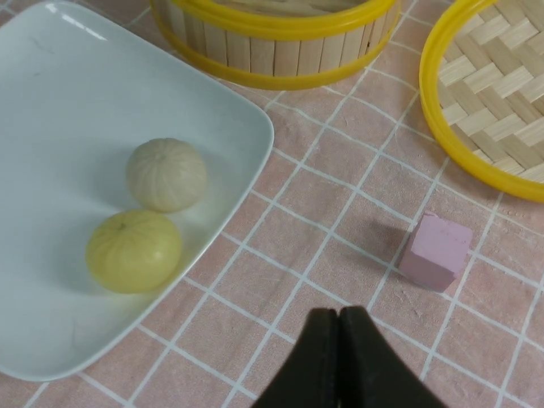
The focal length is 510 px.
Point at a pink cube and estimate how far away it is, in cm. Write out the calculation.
Pixel: (438, 244)
Edge pixels: (423, 285), (449, 221)
Size in the image = sqrt((449 - 423)^2 + (285 - 221)^2) = 69 px
Actual size: about 4.7 cm
Distance = focal length * actual size / size in the image = 510 * 4.7 / 69 = 34.7 cm
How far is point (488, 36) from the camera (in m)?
0.45
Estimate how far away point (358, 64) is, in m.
0.43
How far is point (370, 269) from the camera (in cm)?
35.2
